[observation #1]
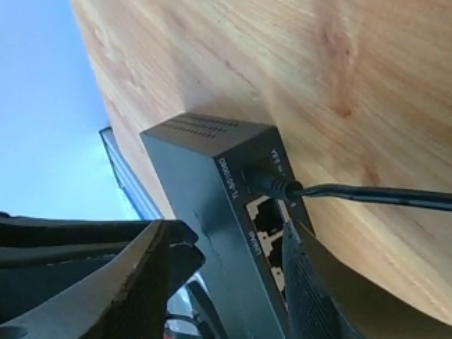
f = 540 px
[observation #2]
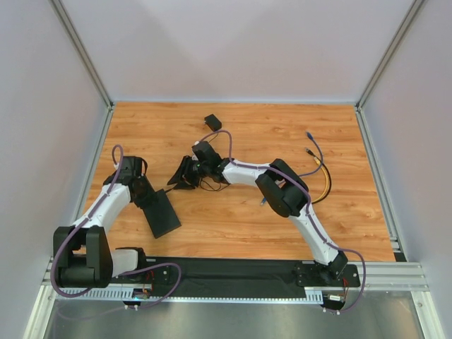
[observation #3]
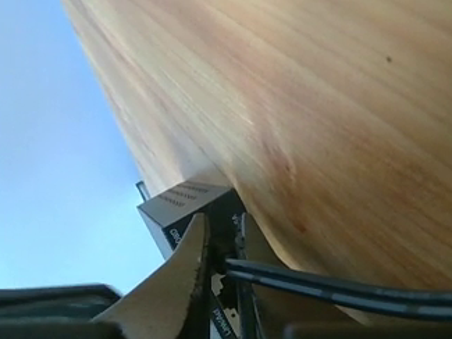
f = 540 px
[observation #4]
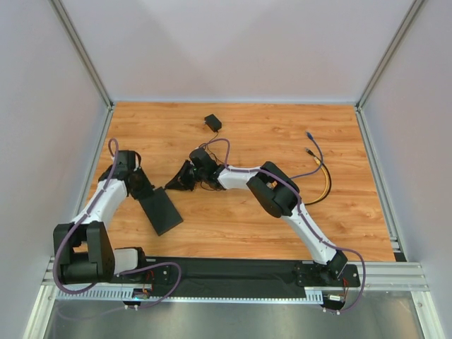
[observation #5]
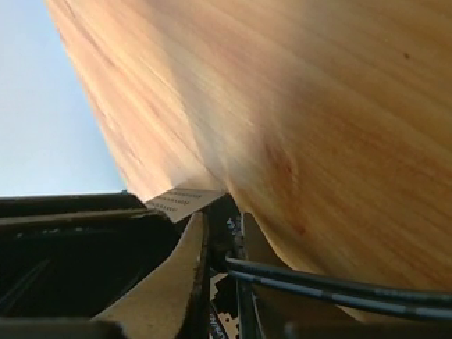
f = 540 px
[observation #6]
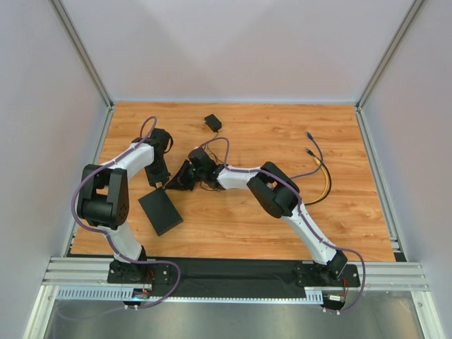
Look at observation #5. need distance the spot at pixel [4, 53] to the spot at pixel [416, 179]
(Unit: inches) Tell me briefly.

About 16.9in.

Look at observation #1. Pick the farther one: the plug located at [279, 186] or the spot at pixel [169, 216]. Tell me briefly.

That's the spot at pixel [169, 216].

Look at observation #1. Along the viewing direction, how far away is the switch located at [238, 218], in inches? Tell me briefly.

7.1in.

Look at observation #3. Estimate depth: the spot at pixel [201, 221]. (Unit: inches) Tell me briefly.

It's about 5.3in away.

